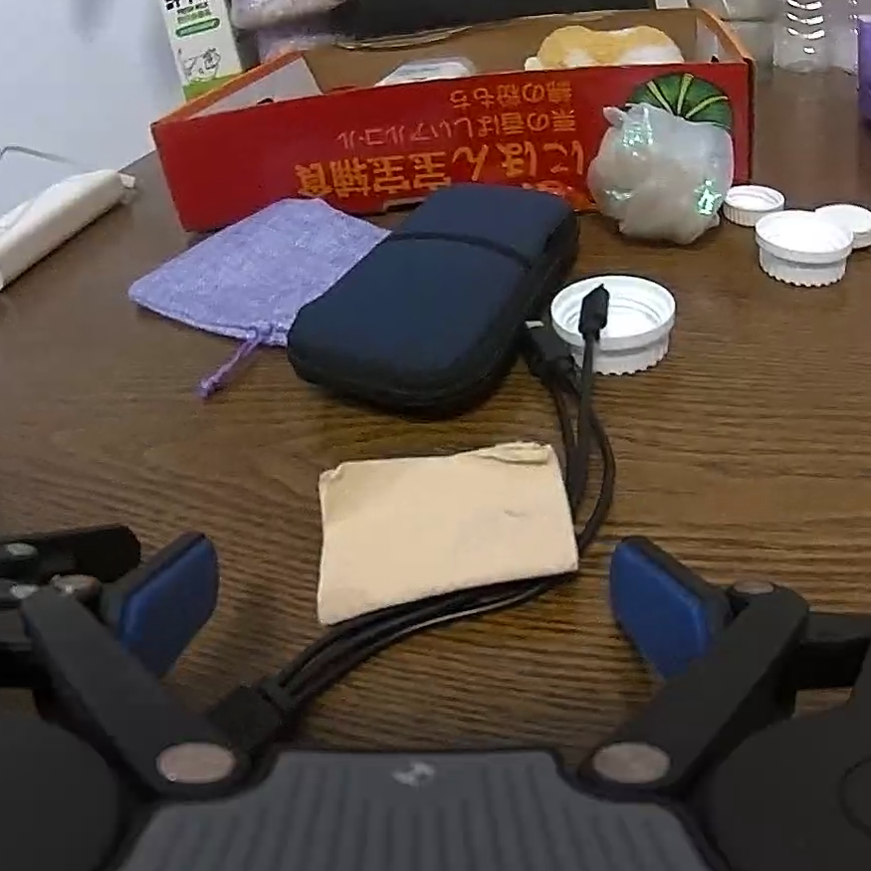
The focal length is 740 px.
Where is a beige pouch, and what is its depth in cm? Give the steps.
Location: (406, 526)
Edge pixels: (323, 547), (565, 494)
Size in pixels = √((565 - 323)² + (547 - 494)²) = 248 px
Physical size ≈ 5.9 cm
Depth = focal length · physical size / size in pixels = 740 · 5.9 / 248 = 17.6 cm
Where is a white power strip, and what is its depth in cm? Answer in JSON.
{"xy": [25, 234], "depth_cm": 43.4}
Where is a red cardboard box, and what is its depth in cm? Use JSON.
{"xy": [302, 126], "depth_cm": 36.4}
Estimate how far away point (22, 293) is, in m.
0.412
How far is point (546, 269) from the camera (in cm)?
26.3
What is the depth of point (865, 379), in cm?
20.4
